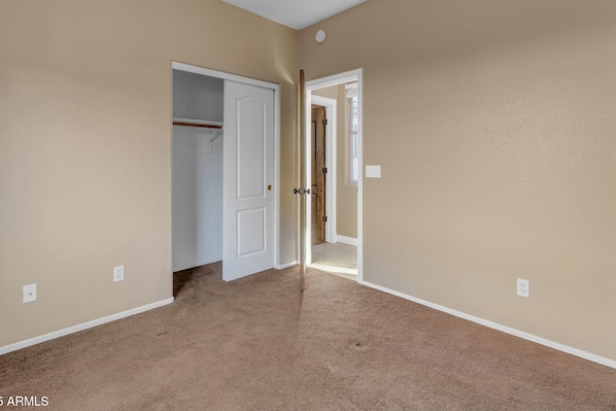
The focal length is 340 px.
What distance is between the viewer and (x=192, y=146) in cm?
398

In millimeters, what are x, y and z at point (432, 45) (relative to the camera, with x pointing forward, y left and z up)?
(2851, -1033, 1330)

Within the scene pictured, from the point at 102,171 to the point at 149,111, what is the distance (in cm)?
62

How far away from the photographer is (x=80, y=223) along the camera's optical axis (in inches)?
98.1

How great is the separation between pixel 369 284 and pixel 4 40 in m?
3.40

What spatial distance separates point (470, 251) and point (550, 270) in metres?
0.53

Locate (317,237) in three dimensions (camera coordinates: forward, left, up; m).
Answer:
(5.69, -0.16, -0.53)

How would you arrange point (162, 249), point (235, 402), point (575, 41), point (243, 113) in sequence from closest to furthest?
1. point (235, 402)
2. point (575, 41)
3. point (162, 249)
4. point (243, 113)

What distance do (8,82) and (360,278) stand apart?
126 inches

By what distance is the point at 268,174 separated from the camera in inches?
153

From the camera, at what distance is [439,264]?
9.59 feet

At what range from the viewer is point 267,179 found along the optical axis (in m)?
3.87

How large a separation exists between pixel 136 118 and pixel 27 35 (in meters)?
0.81

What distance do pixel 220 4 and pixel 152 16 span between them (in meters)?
0.74

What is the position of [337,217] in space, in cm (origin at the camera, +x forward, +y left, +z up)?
(560, -48, -20)

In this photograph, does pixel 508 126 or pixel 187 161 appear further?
pixel 187 161

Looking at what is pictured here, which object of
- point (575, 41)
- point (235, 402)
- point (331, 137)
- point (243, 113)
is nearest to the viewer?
point (235, 402)

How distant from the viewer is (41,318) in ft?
7.73

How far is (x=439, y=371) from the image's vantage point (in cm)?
205

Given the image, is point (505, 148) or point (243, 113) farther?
point (243, 113)

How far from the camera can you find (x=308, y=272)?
12.9ft

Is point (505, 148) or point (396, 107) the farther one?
point (396, 107)

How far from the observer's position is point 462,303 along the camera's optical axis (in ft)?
9.20
